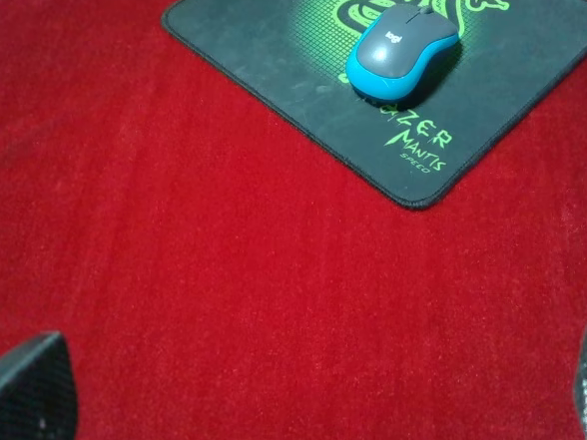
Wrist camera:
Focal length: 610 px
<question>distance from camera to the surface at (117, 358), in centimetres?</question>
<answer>I'd say 35.7 cm.</answer>
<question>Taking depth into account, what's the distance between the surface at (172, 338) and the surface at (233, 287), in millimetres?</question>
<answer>I get 47 mm.</answer>
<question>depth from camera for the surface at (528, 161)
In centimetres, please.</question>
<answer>Its depth is about 41.2 cm.</answer>
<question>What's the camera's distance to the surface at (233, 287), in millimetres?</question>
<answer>It's about 376 mm away.</answer>
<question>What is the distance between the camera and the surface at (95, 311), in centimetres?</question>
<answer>About 37.3 cm from the camera.</answer>
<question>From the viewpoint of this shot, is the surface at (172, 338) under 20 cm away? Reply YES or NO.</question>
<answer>NO</answer>
